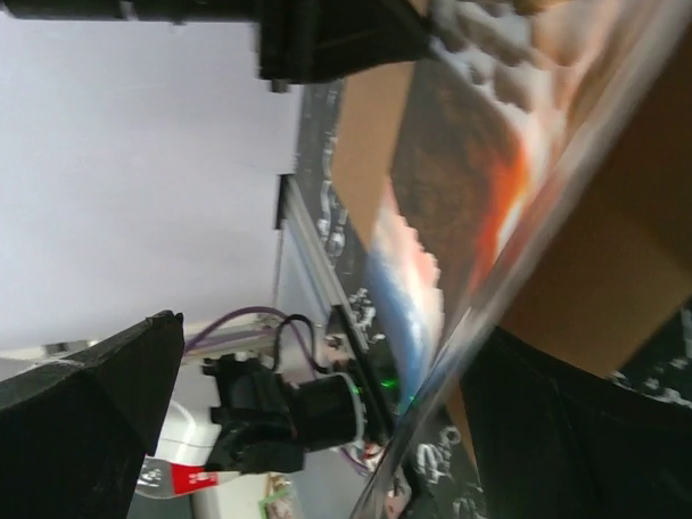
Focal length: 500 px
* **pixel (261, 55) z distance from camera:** 0.232m
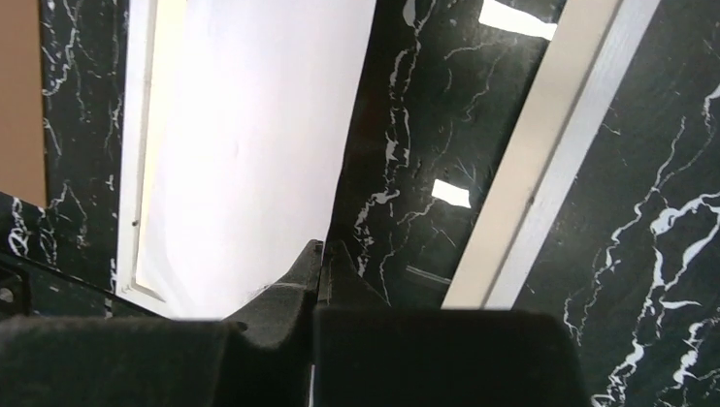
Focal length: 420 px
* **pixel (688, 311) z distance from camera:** 0.305m
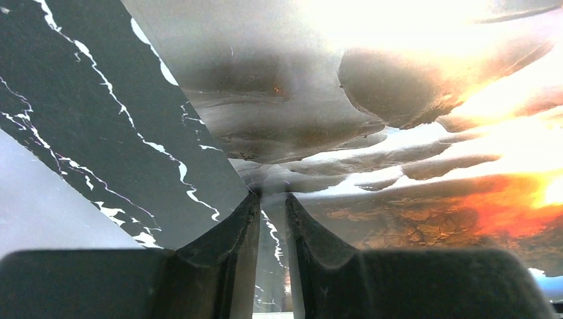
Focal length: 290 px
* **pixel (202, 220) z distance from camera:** 0.167m
